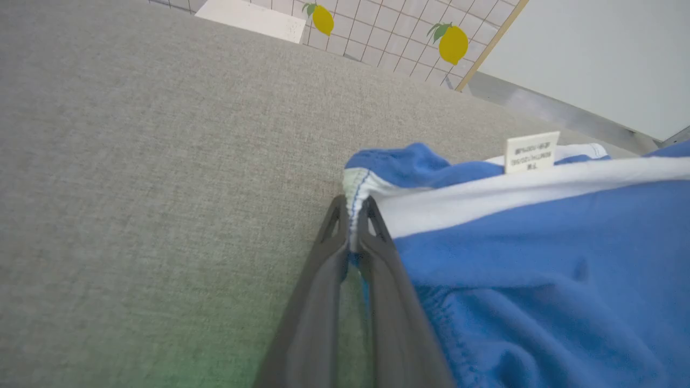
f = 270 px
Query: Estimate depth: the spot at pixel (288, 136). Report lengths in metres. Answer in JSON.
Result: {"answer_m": 0.143}
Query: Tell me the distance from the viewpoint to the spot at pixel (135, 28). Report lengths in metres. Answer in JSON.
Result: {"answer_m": 0.163}
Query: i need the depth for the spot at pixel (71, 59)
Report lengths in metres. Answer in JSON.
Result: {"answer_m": 0.134}
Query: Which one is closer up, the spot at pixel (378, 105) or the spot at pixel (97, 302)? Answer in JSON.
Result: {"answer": "spot at pixel (97, 302)"}
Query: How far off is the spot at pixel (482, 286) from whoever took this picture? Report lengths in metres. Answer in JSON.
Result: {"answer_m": 0.108}
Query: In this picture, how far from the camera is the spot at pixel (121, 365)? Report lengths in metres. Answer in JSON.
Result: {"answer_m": 0.075}
